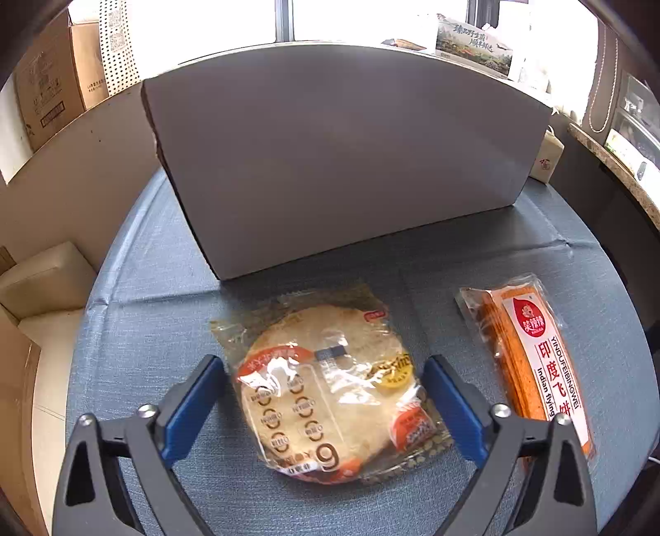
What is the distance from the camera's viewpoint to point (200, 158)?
8.5cm

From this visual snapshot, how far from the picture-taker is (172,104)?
0.062 m

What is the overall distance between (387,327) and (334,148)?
8.5cm

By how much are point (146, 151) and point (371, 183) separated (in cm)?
40.7

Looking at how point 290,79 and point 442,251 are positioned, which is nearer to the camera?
point 290,79

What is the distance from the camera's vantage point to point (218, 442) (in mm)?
91

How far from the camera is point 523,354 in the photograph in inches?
3.95

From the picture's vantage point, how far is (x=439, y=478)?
0.264 ft

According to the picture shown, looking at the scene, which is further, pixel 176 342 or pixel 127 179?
pixel 127 179

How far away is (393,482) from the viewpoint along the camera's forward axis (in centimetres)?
8.2

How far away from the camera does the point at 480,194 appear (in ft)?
0.559

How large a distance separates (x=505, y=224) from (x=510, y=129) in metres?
0.088

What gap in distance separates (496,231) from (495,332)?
0.355 feet

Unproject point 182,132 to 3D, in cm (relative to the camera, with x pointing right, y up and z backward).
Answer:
(-5.5, 5.9, -7.3)

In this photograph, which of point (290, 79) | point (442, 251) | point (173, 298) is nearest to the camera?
point (290, 79)

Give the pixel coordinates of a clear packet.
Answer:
[330,392]

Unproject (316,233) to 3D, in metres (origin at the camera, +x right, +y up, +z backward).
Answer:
(-0.005, 0.030, -0.144)

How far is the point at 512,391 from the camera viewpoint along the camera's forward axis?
9.3 cm
